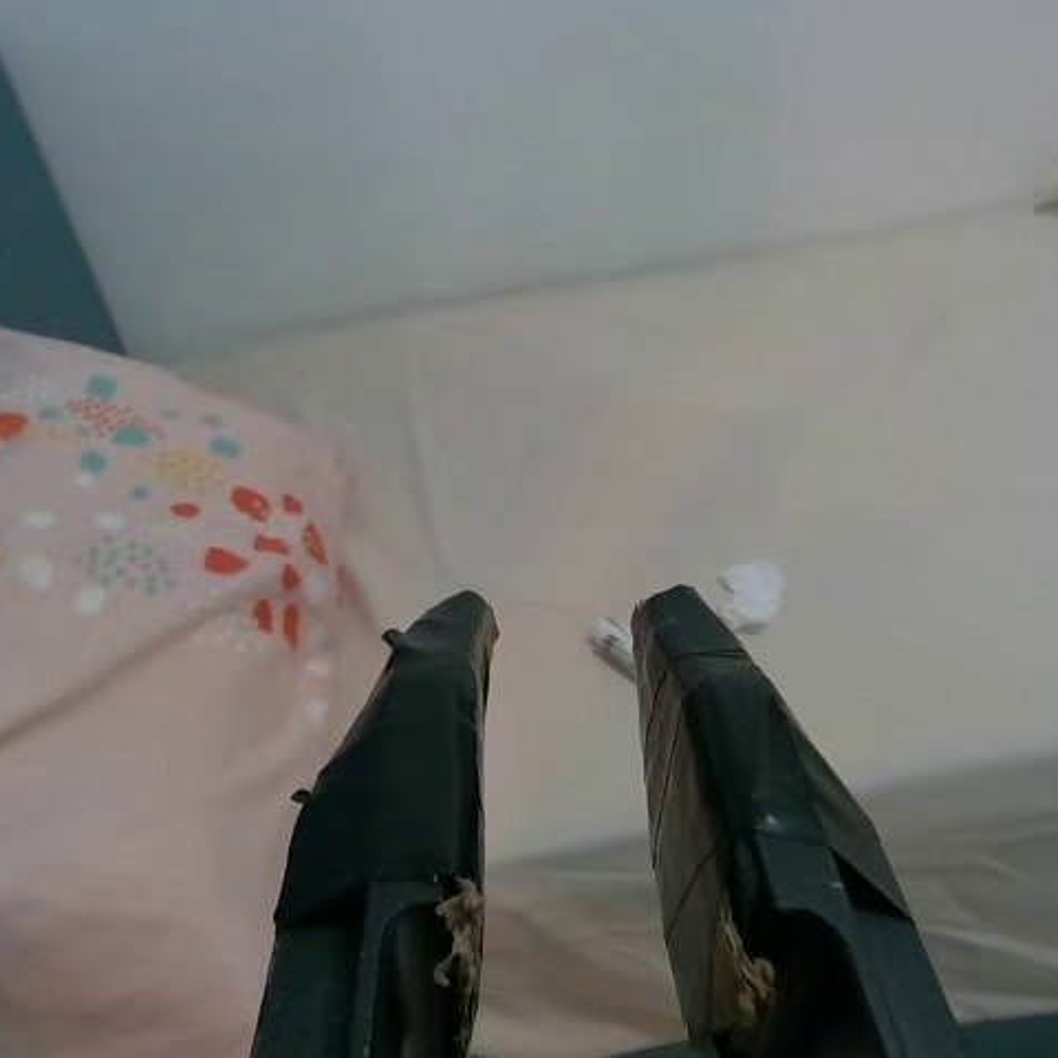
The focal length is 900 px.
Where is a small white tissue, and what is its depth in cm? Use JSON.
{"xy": [757, 585], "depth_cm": 63.7}
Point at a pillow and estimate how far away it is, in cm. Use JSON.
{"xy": [56, 589], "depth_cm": 50.0}
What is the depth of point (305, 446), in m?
0.771
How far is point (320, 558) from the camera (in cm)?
65.9
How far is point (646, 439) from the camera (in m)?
0.824
